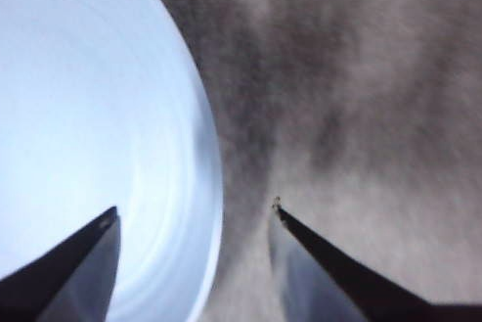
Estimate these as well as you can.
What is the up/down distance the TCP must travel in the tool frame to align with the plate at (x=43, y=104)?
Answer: up: 0.016 meters
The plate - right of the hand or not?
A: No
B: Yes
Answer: A: No
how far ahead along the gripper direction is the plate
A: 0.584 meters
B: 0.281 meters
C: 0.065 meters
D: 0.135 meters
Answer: C: 0.065 meters
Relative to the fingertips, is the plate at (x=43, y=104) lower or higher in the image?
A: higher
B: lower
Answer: A: higher
